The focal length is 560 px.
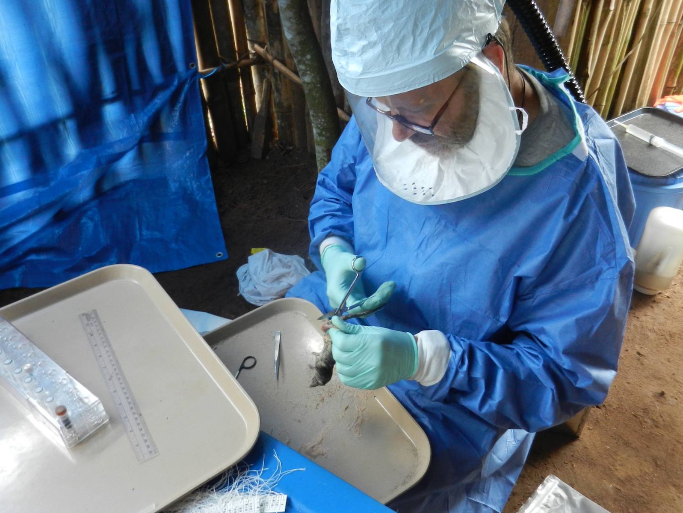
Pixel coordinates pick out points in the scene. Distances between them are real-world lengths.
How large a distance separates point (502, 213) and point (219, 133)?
306 centimetres

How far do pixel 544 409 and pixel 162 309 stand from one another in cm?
112

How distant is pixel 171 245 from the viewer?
3.57 meters

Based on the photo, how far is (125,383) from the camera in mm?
1421

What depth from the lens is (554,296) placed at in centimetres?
152

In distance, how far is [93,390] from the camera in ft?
4.59

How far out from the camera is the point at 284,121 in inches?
167

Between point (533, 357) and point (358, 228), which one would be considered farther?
point (358, 228)

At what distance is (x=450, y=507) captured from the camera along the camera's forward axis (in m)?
1.74

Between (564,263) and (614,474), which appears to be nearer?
(564,263)

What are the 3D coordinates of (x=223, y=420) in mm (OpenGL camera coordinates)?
(-278, -389, -1340)

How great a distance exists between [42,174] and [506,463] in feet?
9.35

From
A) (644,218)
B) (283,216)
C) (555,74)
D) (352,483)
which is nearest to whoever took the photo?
(352,483)

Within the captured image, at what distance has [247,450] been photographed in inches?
49.7

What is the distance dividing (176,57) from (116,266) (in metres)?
2.04

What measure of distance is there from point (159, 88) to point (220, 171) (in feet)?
3.31

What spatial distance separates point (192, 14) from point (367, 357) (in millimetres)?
2685

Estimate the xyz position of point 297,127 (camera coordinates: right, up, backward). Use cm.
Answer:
(-33, 98, -423)

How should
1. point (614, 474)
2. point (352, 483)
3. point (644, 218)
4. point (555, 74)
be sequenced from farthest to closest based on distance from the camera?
1. point (644, 218)
2. point (614, 474)
3. point (555, 74)
4. point (352, 483)

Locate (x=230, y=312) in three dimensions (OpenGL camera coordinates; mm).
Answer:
(-641, -324, -3275)

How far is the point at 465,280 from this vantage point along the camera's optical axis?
161 cm

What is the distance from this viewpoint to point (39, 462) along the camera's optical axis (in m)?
1.27

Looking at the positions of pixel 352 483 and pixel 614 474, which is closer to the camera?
pixel 352 483
